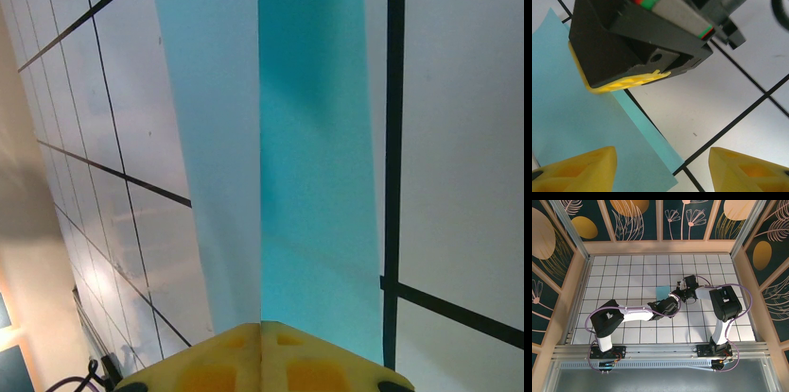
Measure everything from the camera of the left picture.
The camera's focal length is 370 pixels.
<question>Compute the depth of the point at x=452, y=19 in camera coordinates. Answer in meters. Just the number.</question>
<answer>0.068</answer>
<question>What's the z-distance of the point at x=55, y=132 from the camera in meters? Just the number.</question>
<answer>0.416</answer>
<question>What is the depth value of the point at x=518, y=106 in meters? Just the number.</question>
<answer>0.063</answer>
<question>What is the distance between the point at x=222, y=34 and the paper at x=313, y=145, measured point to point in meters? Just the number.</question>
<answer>0.051</answer>
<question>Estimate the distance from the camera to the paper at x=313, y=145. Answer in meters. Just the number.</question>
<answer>0.102</answer>
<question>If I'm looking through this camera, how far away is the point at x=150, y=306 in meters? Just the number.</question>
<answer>0.280</answer>
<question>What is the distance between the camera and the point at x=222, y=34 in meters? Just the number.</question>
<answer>0.122</answer>
